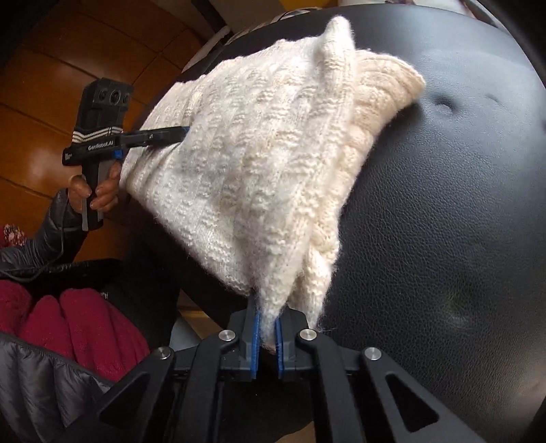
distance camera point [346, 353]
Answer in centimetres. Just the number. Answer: 6.6
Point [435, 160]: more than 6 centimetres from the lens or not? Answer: yes
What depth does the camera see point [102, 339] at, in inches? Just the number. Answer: 8.3
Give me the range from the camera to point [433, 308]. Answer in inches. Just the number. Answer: 3.5
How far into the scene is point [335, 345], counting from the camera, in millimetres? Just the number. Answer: 66
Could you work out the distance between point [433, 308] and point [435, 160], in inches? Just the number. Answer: 3.8
